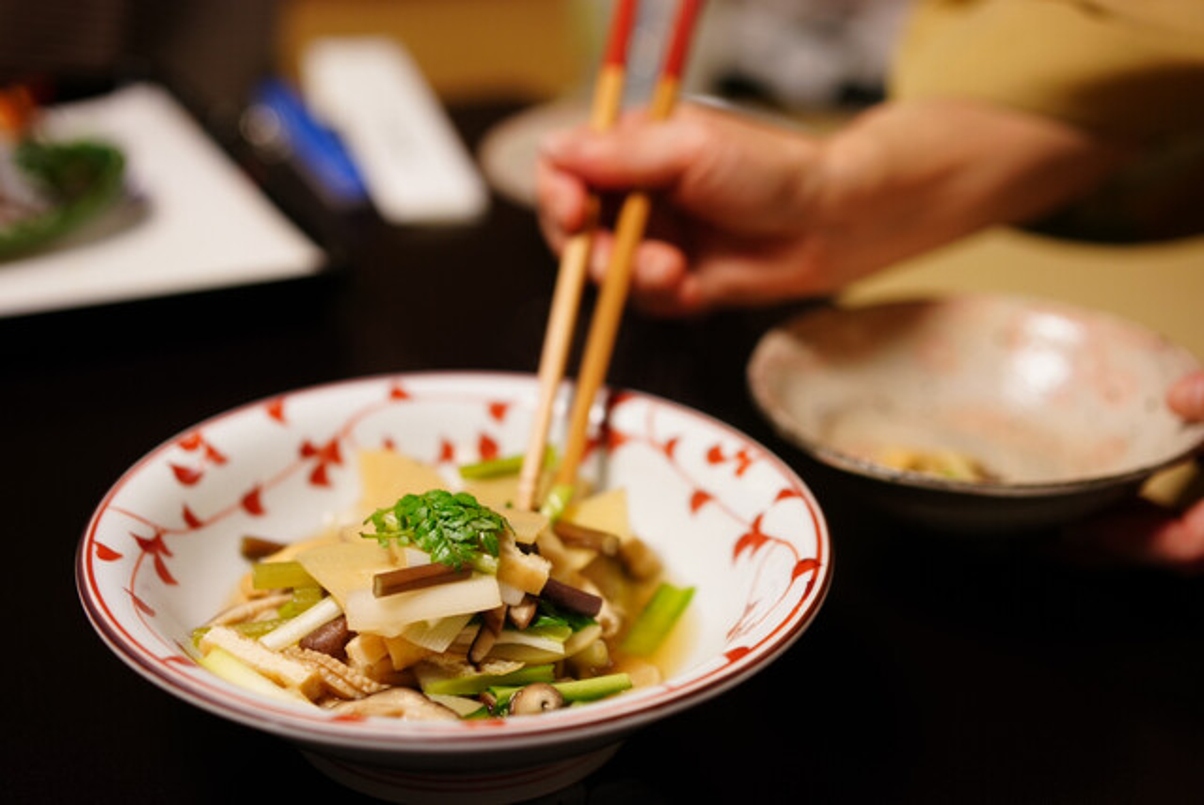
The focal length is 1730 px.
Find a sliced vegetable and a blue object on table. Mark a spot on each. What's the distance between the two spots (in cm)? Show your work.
Sliced vegetable: at (418, 604), depth: about 46.4 cm
Blue object on table: at (305, 143), depth: about 89.7 cm
Gap in the image plane: about 21.6 cm
Depth gap = 89.7 - 46.4 = 43.3 cm
Total distance = sqrt(gap in the image plane^2 + depth gap^2) = sqrt(21.6^2 + 43.3^2) = 48.4 cm
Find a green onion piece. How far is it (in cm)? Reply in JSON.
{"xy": [569, 689], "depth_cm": 47.6}
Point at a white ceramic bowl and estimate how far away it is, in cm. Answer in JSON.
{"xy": [979, 405], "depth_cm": 66.1}
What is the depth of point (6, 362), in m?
0.680
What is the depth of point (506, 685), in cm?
48.3
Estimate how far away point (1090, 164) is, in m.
0.748
